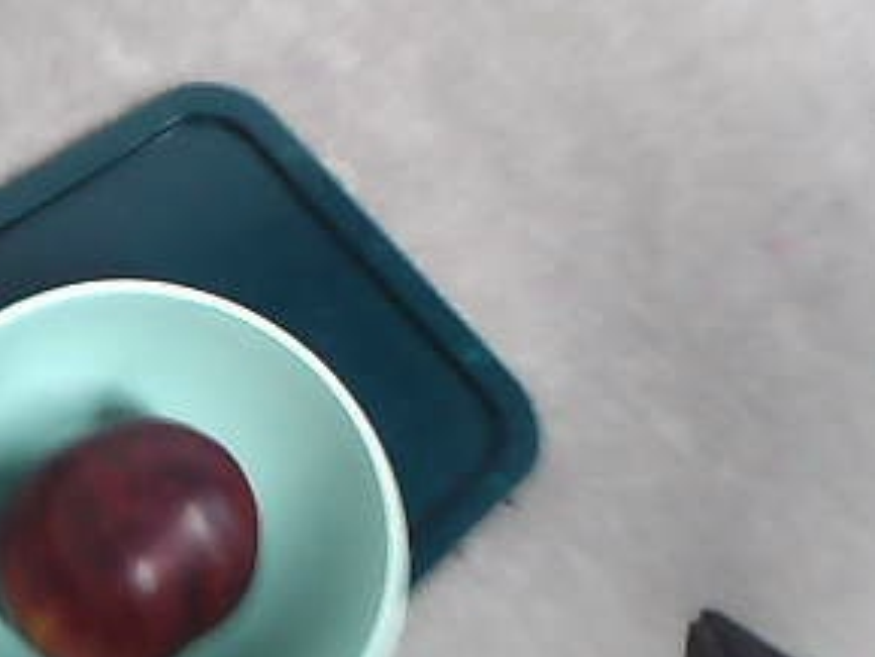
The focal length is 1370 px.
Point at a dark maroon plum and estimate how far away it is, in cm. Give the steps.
Location: (128, 540)
Opposite edges: (19, 627), (239, 465)
Size in pixels = sqrt((239 - 19)**2 + (627 - 465)**2) = 273 px
True size ~ 6.3 cm
Distance from the camera = focal length * true size / size in pixels = 1370 * 6.3 / 273 = 31.6 cm
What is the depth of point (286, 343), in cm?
34.6
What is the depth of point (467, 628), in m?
0.39
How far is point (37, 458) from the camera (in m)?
0.36
